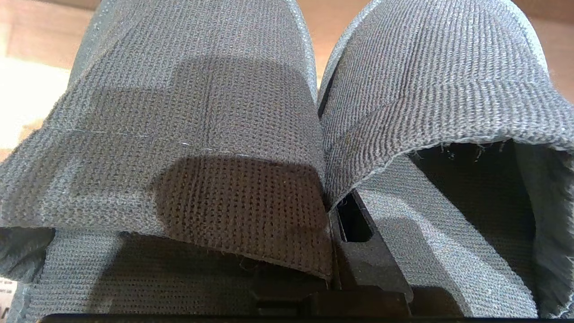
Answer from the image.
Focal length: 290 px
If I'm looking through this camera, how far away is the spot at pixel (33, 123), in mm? 555 mm
